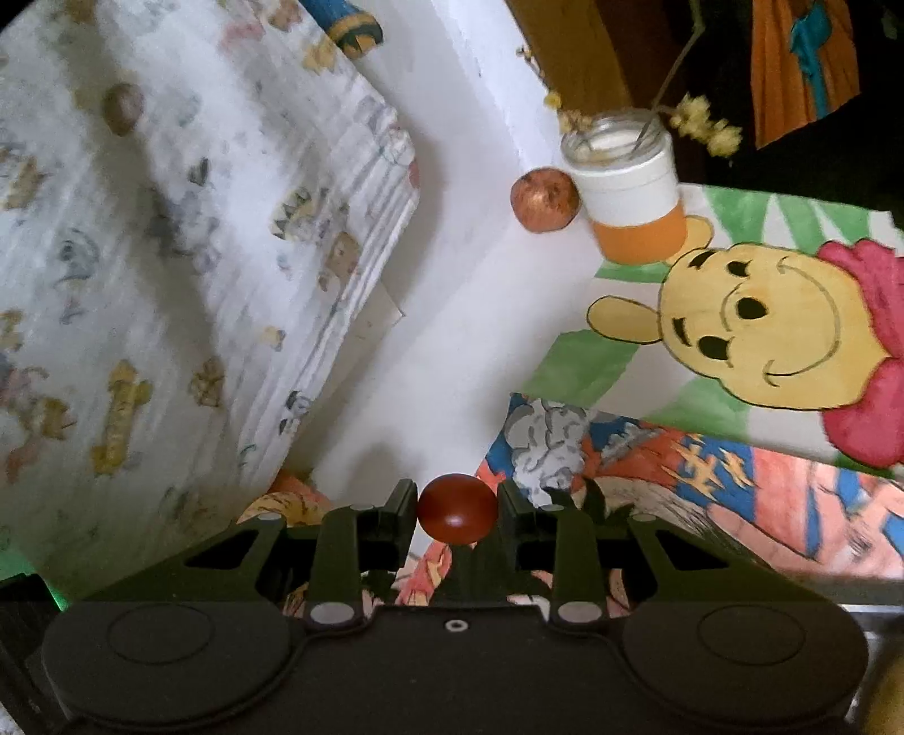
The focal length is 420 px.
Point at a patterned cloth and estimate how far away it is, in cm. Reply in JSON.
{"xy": [169, 255], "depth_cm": 20.9}
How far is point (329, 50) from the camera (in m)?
0.221
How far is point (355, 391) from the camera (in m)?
0.358
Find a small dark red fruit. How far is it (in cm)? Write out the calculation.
Pixel: (457, 507)
Opposite edges: (457, 473), (457, 545)
Apparent size = 545 - 473 = 72 px
Actual size: about 2.6 cm
Depth = focal length * actual size / apparent size = 420 * 2.6 / 72 = 15.2 cm
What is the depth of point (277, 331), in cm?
27.1
